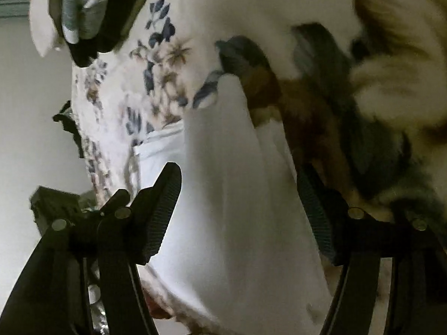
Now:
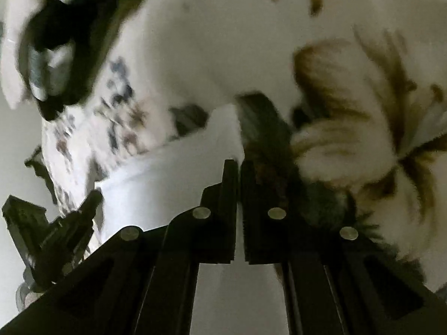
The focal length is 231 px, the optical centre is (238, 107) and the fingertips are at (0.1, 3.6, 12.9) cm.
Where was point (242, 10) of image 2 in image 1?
out of view
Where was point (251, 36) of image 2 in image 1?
out of view
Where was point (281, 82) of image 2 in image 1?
[340, 14]
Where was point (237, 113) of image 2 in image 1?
[291, 45]
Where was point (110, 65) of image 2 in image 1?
[150, 6]
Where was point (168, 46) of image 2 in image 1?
out of view
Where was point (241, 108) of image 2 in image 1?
[296, 40]
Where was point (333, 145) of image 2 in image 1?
[392, 83]
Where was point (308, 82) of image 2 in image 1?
[369, 15]
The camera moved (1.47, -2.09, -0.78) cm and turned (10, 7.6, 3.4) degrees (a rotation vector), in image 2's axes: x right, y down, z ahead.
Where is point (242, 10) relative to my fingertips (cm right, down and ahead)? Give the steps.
Same point in image 1: out of view, so can't triangulate
Estimated depth: about 15.7 cm
Right of the camera: about 0.3 cm
Down from the camera: about -7.1 cm
From the fingertips = (right, down, depth) - fingertips = (0.3, -7.1, 15.7) - (0.1, 3.6, 12.9) = (0.2, -10.7, 2.8) cm
Is that point where the fingertips would close? no
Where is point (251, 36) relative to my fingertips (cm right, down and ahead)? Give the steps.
Same point in image 1: out of view, so can't triangulate
Estimated depth: about 15.3 cm
Right of the camera: about 0.9 cm
Down from the camera: about -4.9 cm
From the fingertips = (right, down, depth) - fingertips = (0.9, -4.9, 15.3) - (0.1, 3.6, 12.9) = (0.8, -8.5, 2.4) cm
Is that point where the fingertips would close? no
